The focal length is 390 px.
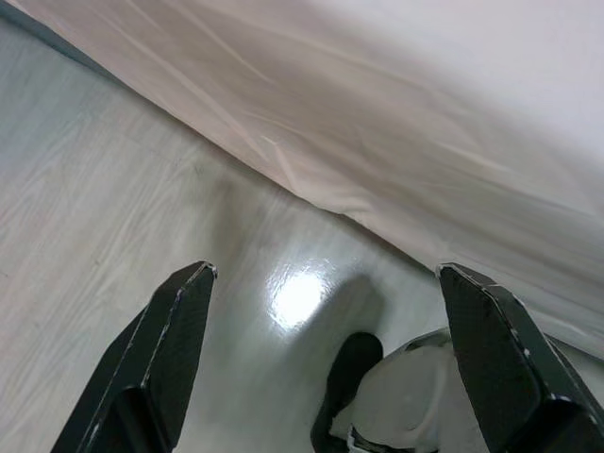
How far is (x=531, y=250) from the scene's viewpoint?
24.0 cm

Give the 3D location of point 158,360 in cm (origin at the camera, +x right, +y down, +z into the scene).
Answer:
(-2.7, 2.6, 7.2)

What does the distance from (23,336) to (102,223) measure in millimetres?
193

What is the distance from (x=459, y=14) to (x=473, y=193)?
0.312 feet

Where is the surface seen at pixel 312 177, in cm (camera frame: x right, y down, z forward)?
(0.7, -4.0, 33.5)

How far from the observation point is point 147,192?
582 millimetres

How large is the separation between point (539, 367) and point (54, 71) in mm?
763

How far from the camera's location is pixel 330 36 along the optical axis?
182mm

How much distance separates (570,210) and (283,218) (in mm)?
420

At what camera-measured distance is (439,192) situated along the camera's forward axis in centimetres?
23.7

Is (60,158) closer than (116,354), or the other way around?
(116,354)

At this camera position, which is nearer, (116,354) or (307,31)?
(116,354)

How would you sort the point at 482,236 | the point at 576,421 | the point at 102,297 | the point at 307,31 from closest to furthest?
the point at 576,421 < the point at 307,31 < the point at 482,236 < the point at 102,297

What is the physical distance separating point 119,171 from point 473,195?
534mm

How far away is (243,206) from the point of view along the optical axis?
57.9 centimetres

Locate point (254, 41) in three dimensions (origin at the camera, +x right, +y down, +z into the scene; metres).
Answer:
(-0.028, -0.100, 0.212)

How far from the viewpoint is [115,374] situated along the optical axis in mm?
68

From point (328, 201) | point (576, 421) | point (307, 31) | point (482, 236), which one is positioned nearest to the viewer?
point (576, 421)

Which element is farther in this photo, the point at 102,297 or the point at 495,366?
the point at 102,297

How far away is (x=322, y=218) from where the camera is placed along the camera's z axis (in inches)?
22.77

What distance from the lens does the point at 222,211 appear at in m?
0.578

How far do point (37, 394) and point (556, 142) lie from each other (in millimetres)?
666

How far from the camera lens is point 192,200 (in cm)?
57.9
